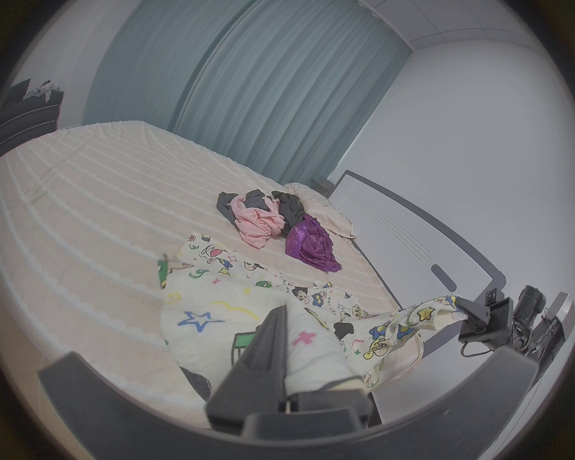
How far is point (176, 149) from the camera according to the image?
2.448 feet

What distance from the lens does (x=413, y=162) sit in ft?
2.662

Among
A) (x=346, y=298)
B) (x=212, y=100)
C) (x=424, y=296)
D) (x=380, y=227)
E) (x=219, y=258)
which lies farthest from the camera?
(x=212, y=100)

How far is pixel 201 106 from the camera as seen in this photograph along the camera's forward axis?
1.125 m

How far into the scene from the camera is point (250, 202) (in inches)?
21.36

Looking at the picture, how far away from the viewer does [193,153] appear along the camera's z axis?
0.839 metres

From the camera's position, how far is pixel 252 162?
1.525 meters

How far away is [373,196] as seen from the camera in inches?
40.83

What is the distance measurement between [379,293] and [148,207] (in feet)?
3.168

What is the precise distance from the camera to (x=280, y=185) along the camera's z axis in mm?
1333

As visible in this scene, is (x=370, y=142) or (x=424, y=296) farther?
(x=370, y=142)

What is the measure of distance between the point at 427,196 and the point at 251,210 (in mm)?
927

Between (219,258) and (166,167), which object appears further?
(166,167)

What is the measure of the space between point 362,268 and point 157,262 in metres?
0.895

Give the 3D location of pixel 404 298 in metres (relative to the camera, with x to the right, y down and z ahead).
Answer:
(0.578, 0.335, 0.610)

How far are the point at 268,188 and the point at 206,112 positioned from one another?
3.498 ft

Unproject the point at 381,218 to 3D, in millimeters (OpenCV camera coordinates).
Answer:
(612, -74, 914)

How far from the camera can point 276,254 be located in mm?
501

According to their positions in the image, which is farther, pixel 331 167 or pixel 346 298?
pixel 331 167

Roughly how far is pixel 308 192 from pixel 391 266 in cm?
82.5

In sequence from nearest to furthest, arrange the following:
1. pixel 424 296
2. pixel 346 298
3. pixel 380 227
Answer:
1. pixel 346 298
2. pixel 424 296
3. pixel 380 227

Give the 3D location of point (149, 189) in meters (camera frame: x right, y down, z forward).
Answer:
(-0.430, -0.128, 0.380)

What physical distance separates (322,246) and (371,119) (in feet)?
5.580
